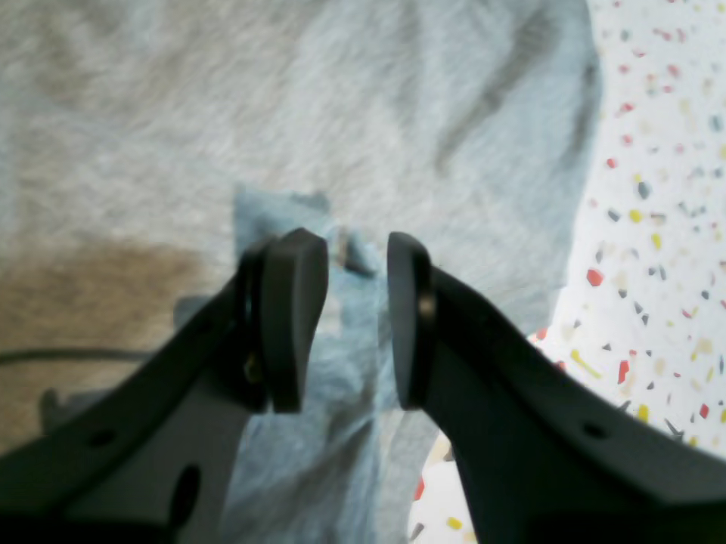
Seen from the camera, pixel (48,63) lies at a depth of 16cm.
Along the camera's viewing axis, pixel (376,309) is 20cm out.
Relative to the camera, pixel (333,332) sits at a depth of 19cm.
Depth comparison of pixel (364,522) and pixel (11,375): the farther is pixel (364,522).
Pixel (163,99) sits 17cm from the camera.
A string stretched from pixel (333,332) to pixel (48,63) would measure 16cm.
The depth of pixel (149,46) is 17cm.
From pixel (364,522) to pixel (11,375) it is 15cm.
